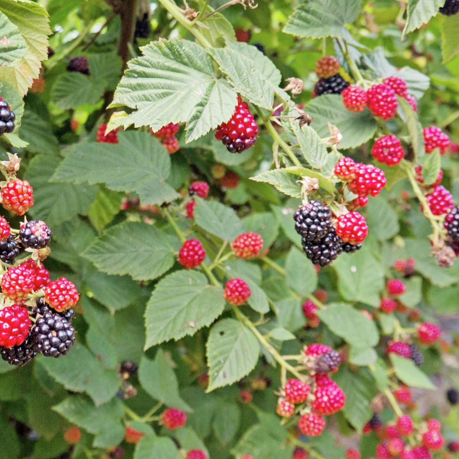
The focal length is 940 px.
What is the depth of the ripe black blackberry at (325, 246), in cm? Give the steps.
Endpoints: (306, 255), (343, 243)
Real size ≈ 1.9 cm
Apparent size = √((343 - 306)² + (255 - 243)²) = 39 px
Depth = focal length · real size / apparent size = 940 · 1.9 / 39 = 45.8 cm
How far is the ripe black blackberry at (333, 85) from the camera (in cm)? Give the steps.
Endpoints: (314, 87), (350, 84)
Real size ≈ 2.2 cm
Apparent size = √((350 - 314)² + (87 - 84)²) = 36 px
Depth = focal length · real size / apparent size = 940 · 2.2 / 36 = 57.4 cm
